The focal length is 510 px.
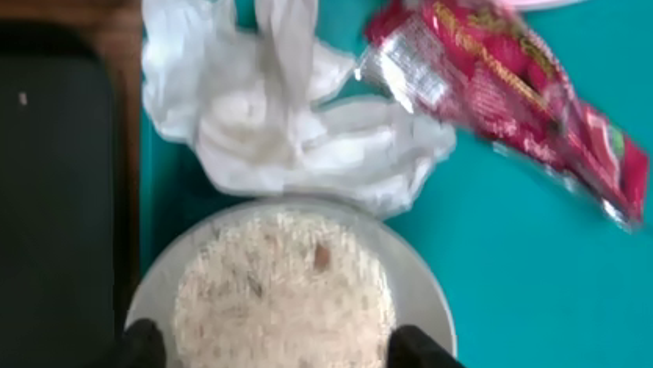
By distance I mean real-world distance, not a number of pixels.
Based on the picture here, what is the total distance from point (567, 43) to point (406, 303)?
0.13 meters

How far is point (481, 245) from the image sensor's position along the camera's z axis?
0.766ft

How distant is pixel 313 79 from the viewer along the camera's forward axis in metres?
0.17

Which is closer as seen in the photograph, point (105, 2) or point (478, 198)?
point (105, 2)

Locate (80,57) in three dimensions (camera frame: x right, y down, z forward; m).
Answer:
(-0.104, -0.053, 0.204)

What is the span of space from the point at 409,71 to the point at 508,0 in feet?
0.14

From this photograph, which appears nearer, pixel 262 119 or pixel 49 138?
pixel 262 119

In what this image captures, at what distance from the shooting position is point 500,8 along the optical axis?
0.562 feet

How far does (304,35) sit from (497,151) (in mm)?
112

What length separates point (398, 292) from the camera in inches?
8.38

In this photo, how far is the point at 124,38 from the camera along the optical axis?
20.4 cm

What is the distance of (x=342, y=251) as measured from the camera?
0.706 ft

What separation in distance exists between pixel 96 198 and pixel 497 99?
17.2 centimetres

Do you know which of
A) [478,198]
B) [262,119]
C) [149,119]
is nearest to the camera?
[262,119]

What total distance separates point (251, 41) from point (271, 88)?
0.089 ft

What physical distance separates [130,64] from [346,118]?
0.312 ft

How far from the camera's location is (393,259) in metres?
0.20

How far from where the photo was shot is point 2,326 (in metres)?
0.22

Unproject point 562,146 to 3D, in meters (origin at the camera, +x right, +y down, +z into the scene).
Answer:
(0.092, -0.015, 0.207)

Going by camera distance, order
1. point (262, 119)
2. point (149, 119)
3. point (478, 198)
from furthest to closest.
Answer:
point (478, 198) → point (149, 119) → point (262, 119)

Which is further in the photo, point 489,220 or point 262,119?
point 489,220

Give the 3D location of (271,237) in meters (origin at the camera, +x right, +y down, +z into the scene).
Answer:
(-0.023, 0.022, 0.212)

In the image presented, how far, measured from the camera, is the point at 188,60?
18.6cm
